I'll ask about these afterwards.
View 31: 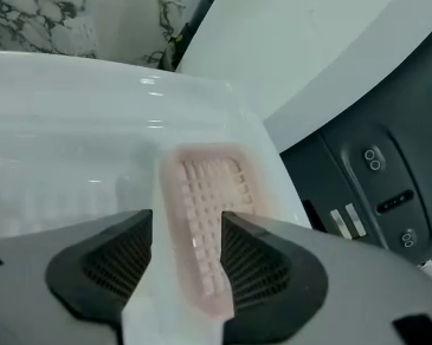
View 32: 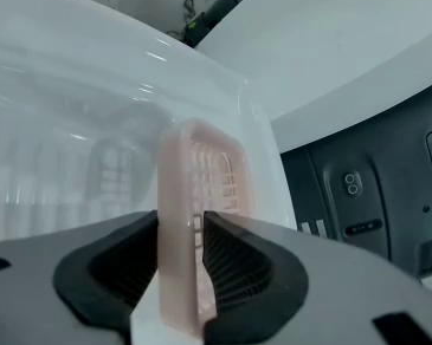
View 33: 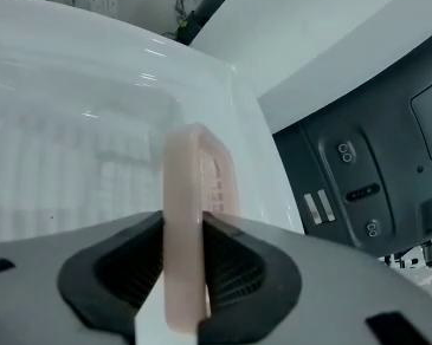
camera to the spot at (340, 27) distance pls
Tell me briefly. I'd estimate 14.5 centimeters.
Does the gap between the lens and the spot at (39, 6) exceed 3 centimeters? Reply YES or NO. YES
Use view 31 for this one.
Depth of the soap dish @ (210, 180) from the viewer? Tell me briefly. Close to 15.3 centimeters.
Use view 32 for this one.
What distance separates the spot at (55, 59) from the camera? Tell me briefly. Maybe 6.9 centimeters.
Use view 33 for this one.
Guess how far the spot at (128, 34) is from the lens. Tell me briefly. Maybe 13.0 centimeters.
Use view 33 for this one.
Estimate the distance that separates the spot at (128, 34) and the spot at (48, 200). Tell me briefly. 17.3 centimeters
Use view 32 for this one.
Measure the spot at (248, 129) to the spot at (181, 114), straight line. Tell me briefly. ~7.6 centimeters
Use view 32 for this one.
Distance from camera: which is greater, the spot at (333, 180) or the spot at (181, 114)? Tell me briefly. The spot at (333, 180), I'd say.
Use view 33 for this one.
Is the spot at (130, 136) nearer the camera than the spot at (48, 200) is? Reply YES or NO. NO
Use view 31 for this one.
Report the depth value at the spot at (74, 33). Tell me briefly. Roughly 21.0 centimeters.
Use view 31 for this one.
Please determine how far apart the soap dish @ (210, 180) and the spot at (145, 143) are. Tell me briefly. Somewhere around 6.1 centimeters.
